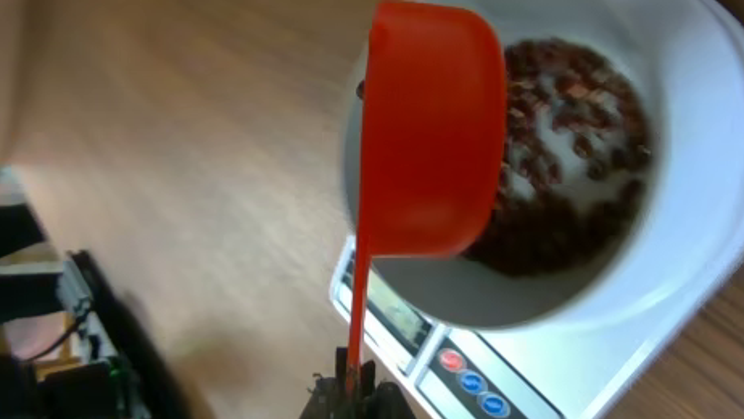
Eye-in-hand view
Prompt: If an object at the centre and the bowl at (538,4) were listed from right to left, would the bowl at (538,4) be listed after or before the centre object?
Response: before

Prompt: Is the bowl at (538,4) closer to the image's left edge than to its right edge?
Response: no

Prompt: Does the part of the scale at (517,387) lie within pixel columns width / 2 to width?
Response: yes

